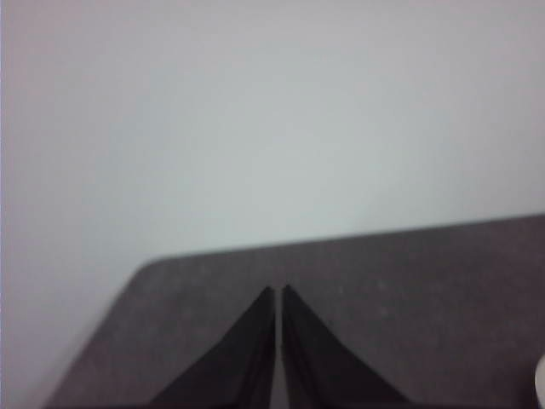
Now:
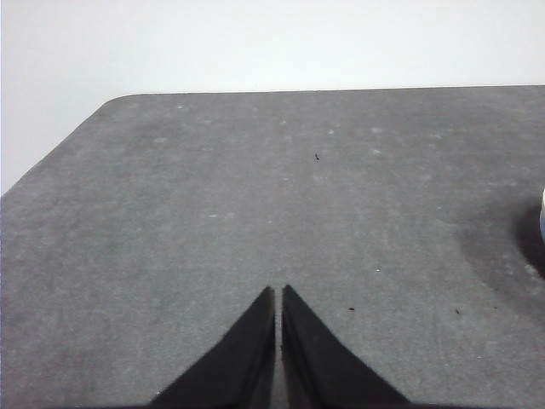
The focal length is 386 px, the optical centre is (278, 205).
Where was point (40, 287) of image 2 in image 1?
out of view
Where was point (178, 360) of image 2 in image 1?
out of view
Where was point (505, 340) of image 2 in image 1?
out of view
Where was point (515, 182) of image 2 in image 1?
[516, 344]
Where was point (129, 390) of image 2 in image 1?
out of view
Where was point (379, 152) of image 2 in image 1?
[387, 313]
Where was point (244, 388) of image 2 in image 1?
on the gripper
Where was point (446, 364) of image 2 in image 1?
out of view
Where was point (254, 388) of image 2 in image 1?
on the gripper
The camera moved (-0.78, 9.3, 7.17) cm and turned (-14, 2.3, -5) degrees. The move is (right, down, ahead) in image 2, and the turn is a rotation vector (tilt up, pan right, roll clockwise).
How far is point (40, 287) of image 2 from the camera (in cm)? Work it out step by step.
Match in image 1: out of view, so can't triangulate
Estimated depth ≈ 29.3 cm
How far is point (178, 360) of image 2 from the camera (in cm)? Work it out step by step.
Match in image 1: out of view, so can't triangulate
Estimated depth ≈ 23.9 cm
